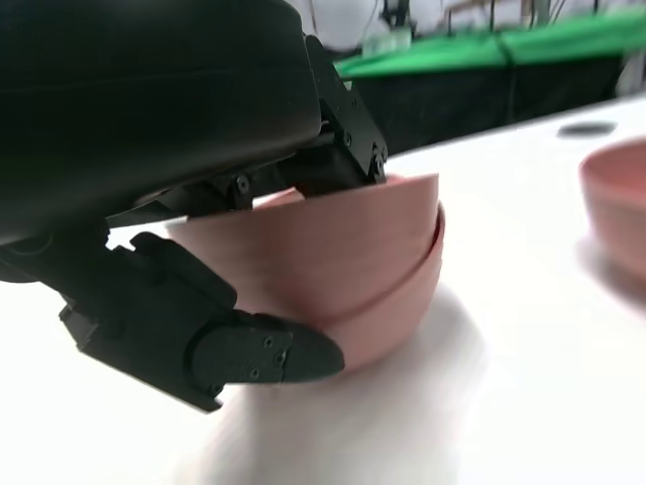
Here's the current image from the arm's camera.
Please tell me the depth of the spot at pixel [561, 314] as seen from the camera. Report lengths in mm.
197 millimeters
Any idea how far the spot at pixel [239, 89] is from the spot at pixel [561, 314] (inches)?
7.6 inches
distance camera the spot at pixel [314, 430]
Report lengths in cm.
16.4 centimeters
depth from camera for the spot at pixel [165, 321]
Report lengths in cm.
9.0 centimeters
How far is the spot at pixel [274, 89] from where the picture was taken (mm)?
80 millimeters
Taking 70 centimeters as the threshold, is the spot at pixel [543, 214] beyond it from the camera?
No
